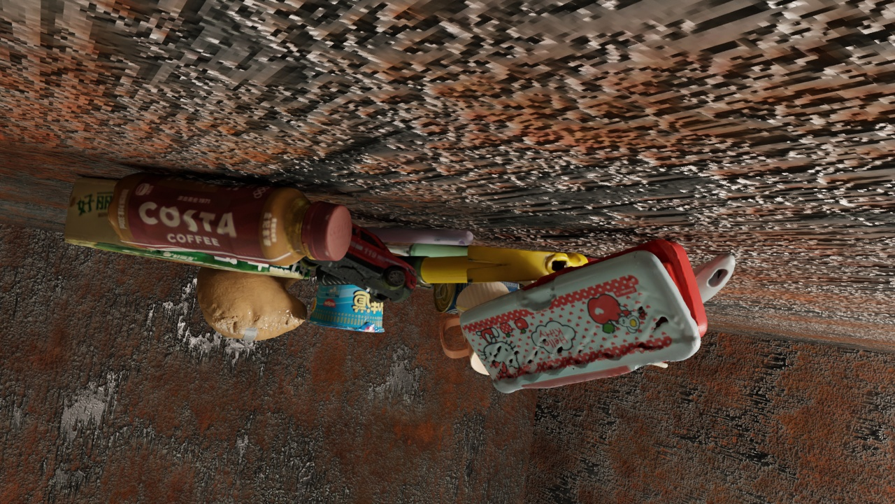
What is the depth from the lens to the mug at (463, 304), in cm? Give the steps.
Edges: (499, 281), (477, 372)
Real size parallel to the image plane ≈ 12.7 cm
Size in the image = √((499 - 477)² + (372 - 281)²) = 94 px
Focal length ≈ 640 px
Distance from the camera = focal length × real size / size in the image = 640 × 12.7 / 94 = 86.5 cm
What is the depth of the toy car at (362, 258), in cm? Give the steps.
Edges: (308, 261), (416, 283)
Real size parallel to the image plane ≈ 9.6 cm
Size in the image = √((416 - 308)² + (283 - 261)²) = 110 px
Distance from the camera = focal length × real size / size in the image = 640 × 9.6 / 110 = 55.9 cm
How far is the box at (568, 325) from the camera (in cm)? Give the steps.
Edges: (480, 360), (698, 291)
Real size parallel to the image plane ≈ 17.3 cm
Size in the image = √((698 - 480)² + (360 - 291)²) = 229 px
Distance from the camera = focal length × real size / size in the image = 640 × 17.3 / 229 = 48.3 cm
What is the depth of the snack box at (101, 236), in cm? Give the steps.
Edges: (64, 228), (312, 268)
Real size parallel to the image plane ≈ 25.8 cm
Size in the image = √((312 - 64)² + (268 - 228)²) = 251 px
Distance from the camera = focal length × real size / size in the image = 640 × 25.8 / 251 = 65.8 cm
